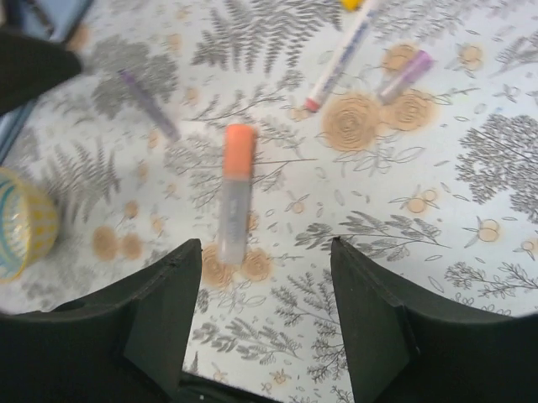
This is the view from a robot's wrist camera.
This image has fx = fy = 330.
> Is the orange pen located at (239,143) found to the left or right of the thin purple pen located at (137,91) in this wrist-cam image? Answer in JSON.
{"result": "right"}
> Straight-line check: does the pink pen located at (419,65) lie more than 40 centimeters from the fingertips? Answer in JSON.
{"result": false}
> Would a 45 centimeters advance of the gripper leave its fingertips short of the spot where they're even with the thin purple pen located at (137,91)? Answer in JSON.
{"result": false}
